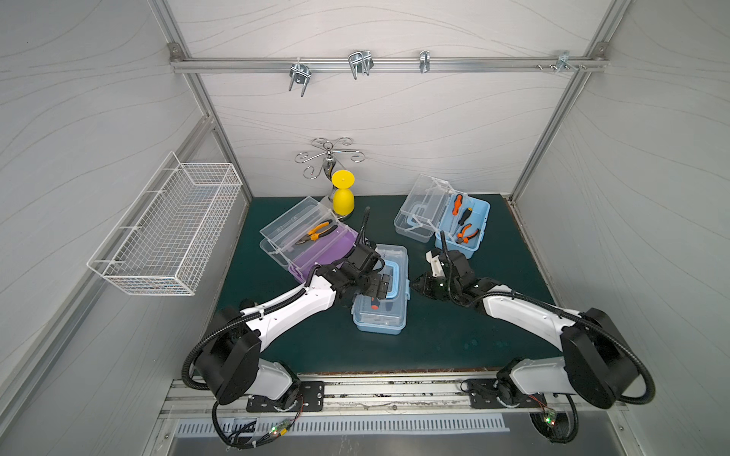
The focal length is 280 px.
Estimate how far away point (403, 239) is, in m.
1.093
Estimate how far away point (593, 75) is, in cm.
85.0
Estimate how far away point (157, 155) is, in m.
0.732
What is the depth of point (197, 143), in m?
0.847
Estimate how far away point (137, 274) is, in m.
0.624
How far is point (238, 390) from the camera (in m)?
0.433
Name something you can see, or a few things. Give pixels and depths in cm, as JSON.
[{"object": "large blue toolbox clear lid", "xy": [370, 314], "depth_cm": 80.5}, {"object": "purple toolbox clear lid", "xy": [302, 229], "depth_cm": 98.8}, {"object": "small blue toolbox clear lid", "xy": [422, 216], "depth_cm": 103.9}, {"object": "silver hook stand", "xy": [325, 161], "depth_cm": 96.8}, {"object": "yellow plastic goblet", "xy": [343, 198], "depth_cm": 98.4}, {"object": "aluminium base rail", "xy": [357, 395], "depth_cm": 76.0}]
